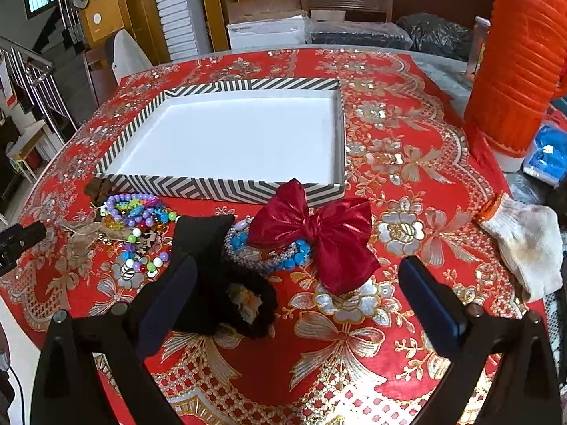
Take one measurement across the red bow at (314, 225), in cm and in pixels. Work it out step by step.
Real size ≈ 10.5 cm
Endpoints: (269, 200), (378, 262)
Size in the image = √((378 - 269)² + (262 - 200)²) = 125 px
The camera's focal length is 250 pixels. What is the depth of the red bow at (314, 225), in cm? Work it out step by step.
Distance = focal length · real size / size in the image = 250 · 10.5 / 125 = 21.0 cm
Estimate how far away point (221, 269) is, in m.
0.179
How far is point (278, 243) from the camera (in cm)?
19.5
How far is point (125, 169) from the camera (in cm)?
30.3
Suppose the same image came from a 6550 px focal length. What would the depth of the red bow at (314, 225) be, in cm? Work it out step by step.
Distance = focal length · real size / size in the image = 6550 · 10.5 / 125 = 550.2 cm
